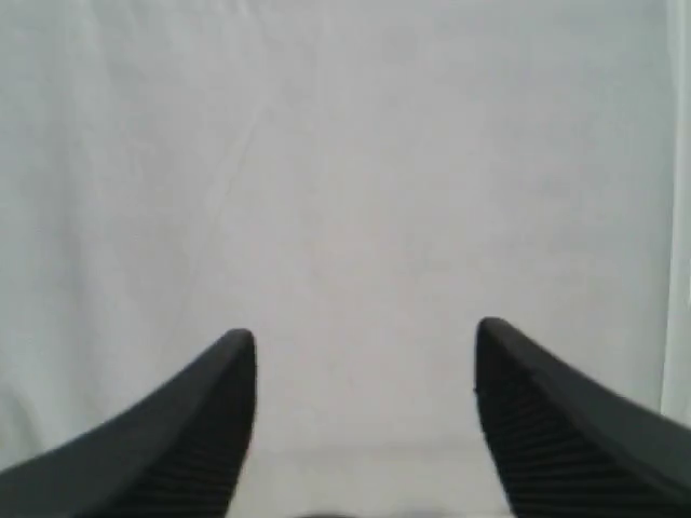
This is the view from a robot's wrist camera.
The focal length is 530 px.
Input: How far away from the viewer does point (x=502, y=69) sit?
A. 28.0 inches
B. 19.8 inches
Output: A
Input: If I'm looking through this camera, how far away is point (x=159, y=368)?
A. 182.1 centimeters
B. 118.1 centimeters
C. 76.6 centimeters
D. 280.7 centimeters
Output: C
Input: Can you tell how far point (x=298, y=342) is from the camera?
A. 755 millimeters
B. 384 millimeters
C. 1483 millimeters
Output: A
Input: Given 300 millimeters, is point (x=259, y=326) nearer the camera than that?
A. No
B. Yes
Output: A
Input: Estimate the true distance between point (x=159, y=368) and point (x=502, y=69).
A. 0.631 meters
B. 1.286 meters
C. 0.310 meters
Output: A
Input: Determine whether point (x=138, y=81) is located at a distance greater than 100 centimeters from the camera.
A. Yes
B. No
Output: B
